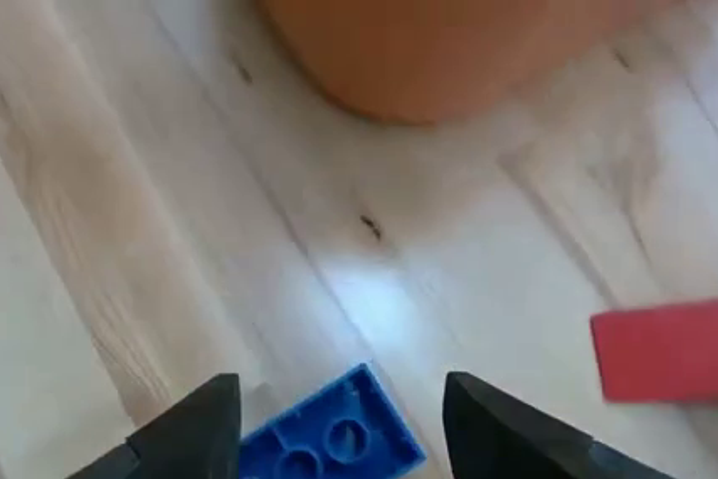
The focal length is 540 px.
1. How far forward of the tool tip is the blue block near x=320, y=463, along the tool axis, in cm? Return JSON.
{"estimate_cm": 2.6}
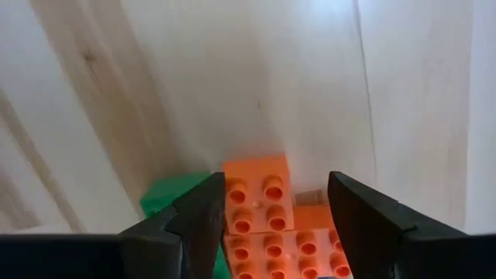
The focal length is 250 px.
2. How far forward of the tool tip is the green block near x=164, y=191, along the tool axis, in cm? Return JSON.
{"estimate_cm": 0.8}
